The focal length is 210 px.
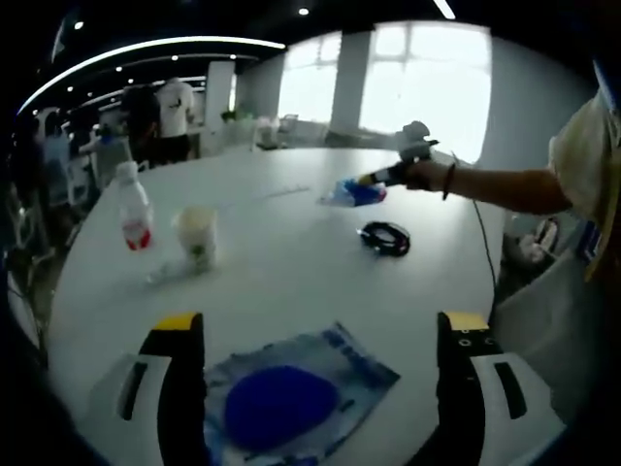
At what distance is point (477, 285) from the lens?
0.302m

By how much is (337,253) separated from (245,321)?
0.193 meters

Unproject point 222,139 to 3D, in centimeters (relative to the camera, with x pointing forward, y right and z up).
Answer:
(181.4, -98.8, 91.3)

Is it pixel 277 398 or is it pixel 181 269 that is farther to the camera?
pixel 181 269

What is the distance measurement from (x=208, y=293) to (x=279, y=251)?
0.457 feet

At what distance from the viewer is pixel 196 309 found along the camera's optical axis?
213 millimetres

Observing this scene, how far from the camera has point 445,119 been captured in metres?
1.725

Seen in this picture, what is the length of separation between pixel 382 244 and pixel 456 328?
30.3 cm

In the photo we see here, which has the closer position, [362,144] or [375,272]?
[375,272]

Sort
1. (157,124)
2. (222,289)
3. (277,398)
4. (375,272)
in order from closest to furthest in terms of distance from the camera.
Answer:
1. (277,398)
2. (222,289)
3. (375,272)
4. (157,124)

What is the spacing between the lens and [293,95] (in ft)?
11.555

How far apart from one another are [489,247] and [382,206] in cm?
35.5

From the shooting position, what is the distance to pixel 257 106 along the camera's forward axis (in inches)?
176.56

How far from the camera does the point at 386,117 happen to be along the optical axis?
7.520ft

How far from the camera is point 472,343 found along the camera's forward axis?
0.200 ft

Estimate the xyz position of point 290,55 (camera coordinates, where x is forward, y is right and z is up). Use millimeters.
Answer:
(3228, -603, 3676)

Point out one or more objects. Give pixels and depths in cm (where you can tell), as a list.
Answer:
- coiled black cable (385,236)
- blue wrapper (354,192): 42.3 cm
- white worktop (290,253): 33.8 cm
- red label (139,239)
- pale cup (197,236): 23.6 cm

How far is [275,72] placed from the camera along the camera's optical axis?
3.707 m
